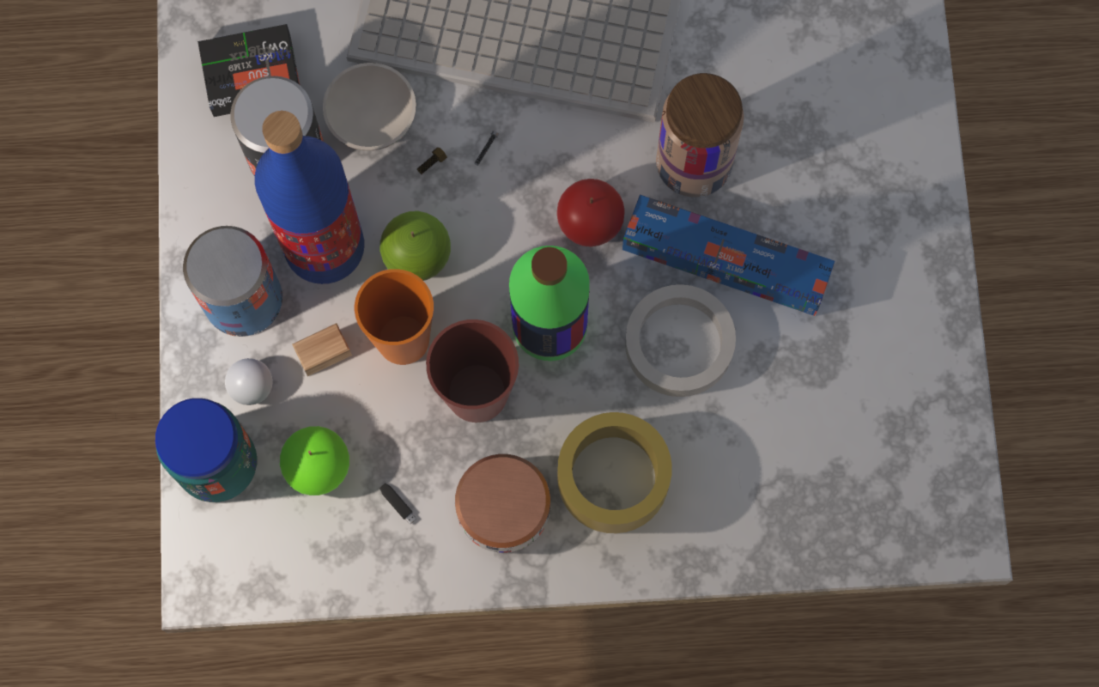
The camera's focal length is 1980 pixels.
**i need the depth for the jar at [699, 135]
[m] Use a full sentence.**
From where the picture was taken, the jar at [699, 135] is about 1.73m away.

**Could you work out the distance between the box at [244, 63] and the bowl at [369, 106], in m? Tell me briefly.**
Straight-line distance, the box at [244, 63] to the bowl at [369, 106]: 0.12m.

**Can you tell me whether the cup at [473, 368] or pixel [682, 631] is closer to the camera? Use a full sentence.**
Of pixel [682, 631] and the cup at [473, 368], the one nearer the lens is the cup at [473, 368].

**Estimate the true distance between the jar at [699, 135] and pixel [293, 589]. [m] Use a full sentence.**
Pixel [293, 589] lies at a distance from the jar at [699, 135] of about 0.54m.

